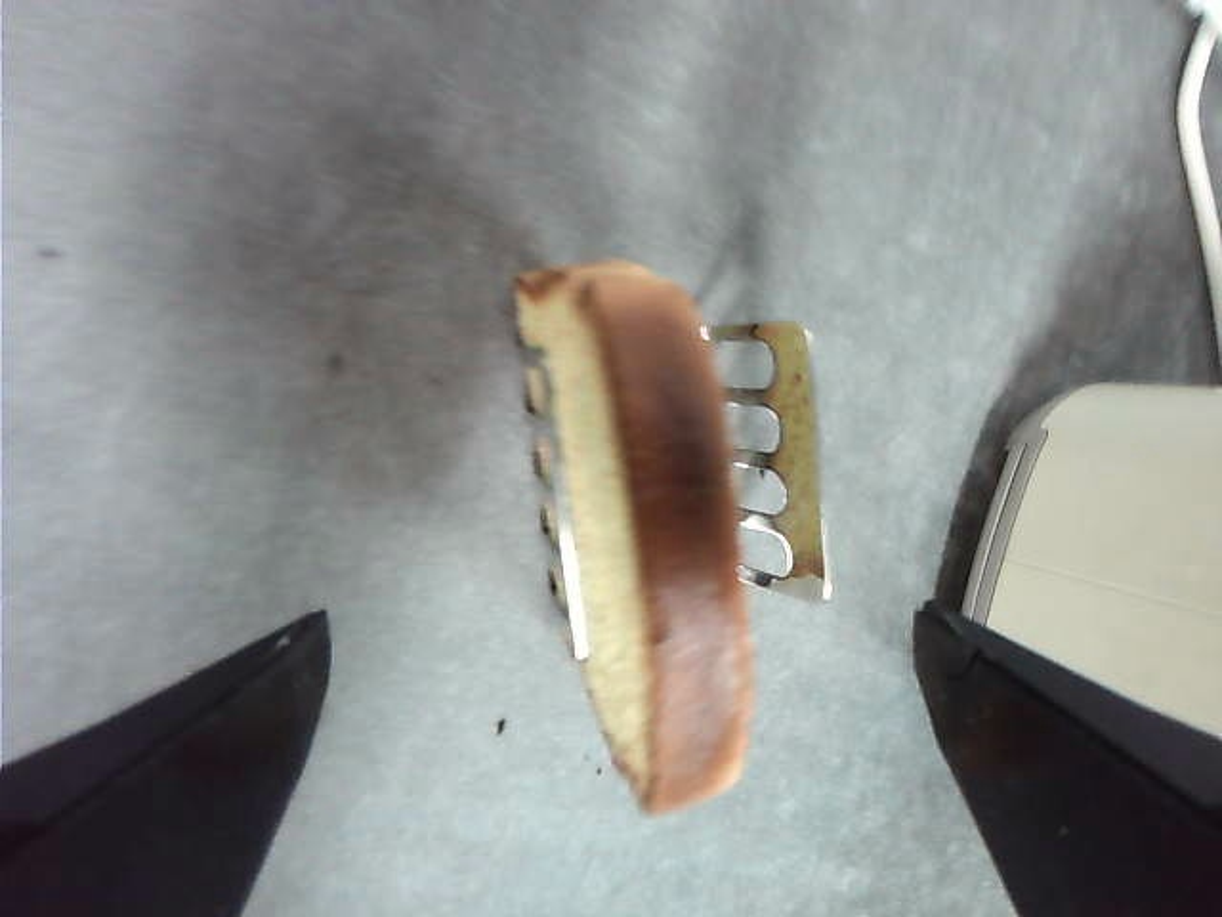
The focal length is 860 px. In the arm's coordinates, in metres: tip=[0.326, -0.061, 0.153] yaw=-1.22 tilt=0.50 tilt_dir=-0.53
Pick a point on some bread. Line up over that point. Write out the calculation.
Bread: at (638, 419)
Going straight down, the gripper lands at: (442, 530)
Offset right in the picture ≈ 0.005 m
Offset up in the picture ≈ 0.033 m
Picture right, in the arm's axes = (cos(yaw), sin(yaw)) = (cos(-1.22), sin(-1.22)) = (0.344, -0.939)
Picture up, in the arm's axes = (-sin(yaw), cos(yaw)) = (0.939, 0.344)
Move = offset right × picture right + offset up × picture up = 0.005 × (0.344, -0.939) + 0.033 × (0.939, 0.344) = (0.033, 0.007) m
New position = tip + move = (0.326, -0.061) + (0.033, 0.007) = (0.359, -0.054) m
Distance to move = √(0.033² + 0.007²) = 0.034 m
Lined up before moving (within 0.02 m)? 0.034 ≥ 0.02, so no
